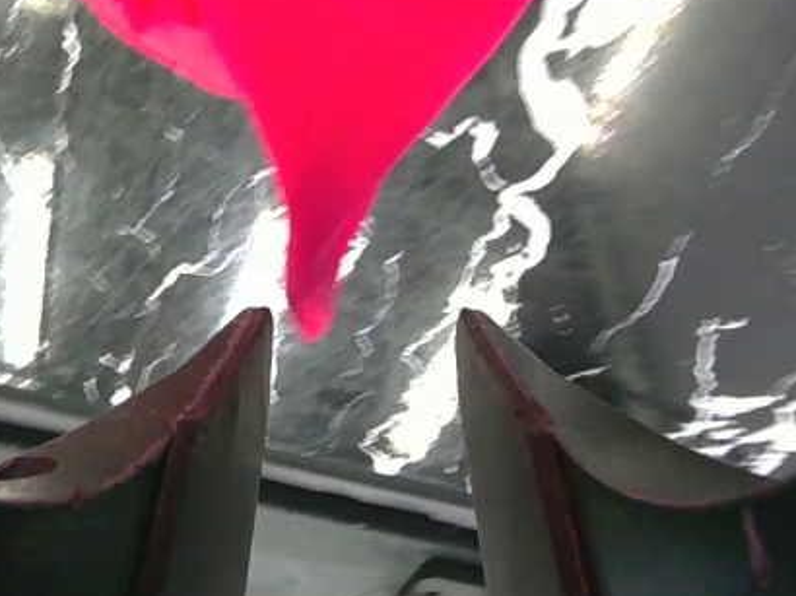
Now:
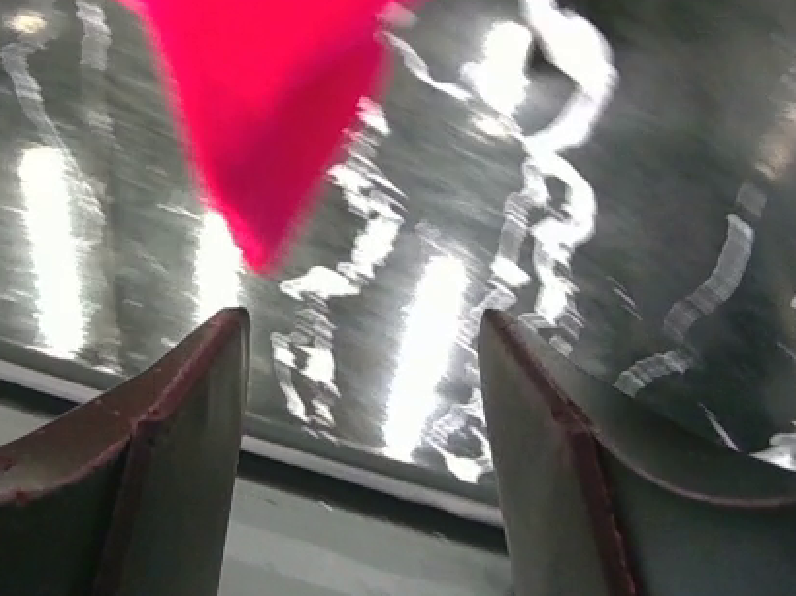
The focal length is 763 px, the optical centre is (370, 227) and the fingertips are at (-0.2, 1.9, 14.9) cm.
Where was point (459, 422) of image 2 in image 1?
[384, 425]
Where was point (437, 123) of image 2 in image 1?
[420, 168]
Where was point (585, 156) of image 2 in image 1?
[546, 202]
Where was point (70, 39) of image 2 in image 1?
[29, 57]
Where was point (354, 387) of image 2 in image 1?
[292, 396]
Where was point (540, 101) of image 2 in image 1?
[515, 154]
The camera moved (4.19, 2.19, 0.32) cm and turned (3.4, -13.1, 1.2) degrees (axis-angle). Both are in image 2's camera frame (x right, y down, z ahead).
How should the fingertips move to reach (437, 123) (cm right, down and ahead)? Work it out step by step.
In image 1: (420, 168)
Lens distortion: small
Corrected for the turn = (420, 168) rotated by (-3.4, 13.1, -1.2) degrees = (600, 209)
Shift in x = 600 - 437 = 163 px
Pixels from centre = 600 - 370 = 230 px
Depth = (focal length * move right - pixels from centre * move ahead) / shift = (763 * 4.19 - 230 * 0.32) / 163 = (3196.97 - 73.6) / 163 = 3123.37 / 163 = 19.2 cm
Right of the camera = (x - centre x) * depth / focal length = (437 - 370) * 19.2 / 763 = 1.7 cm
Down from the camera = (y - centre y) * depth / focal length = (123 - 227) * 19.2 / 763 = -2.6 cm
From the fingertips = (right, down, depth) - fingertips = (1.7, -2.6, 19.2) - (-0.2, 1.9, 14.9) = (1.9, -4.5, 4.3) cm
If I closed now, would that point be between the fingertips? no
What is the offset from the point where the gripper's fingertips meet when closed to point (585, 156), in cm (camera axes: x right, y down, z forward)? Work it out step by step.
In image 1: (546, 202)
Lens distortion: small
Corrected for the turn = (546, 202) rotated by (-3.4, 13.1, -1.2) degrees = (743, 241)
Shift in x = 743 - 585 = 158 px
Pixels from centre = 743 - 370 = 373 px
Depth = (focal length * move right - pixels from centre * move ahead) / shift = (763 * 4.19 - 373 * 0.32) / 158 = (3196.97 - 119.36) / 158 = 3077.61 / 158 = 19.5 cm
Right of the camera = (x - centre x) * depth / focal length = (585 - 370) * 19.5 / 763 = 5.5 cm
Down from the camera = (y - centre y) * depth / focal length = (156 - 227) * 19.5 / 763 = -1.8 cm
From the fingertips = (right, down, depth) - fingertips = (5.5, -1.8, 19.5) - (-0.2, 1.9, 14.9) = (5.7, -3.7, 4.6) cm
If I closed now, would that point be between the fingertips? no
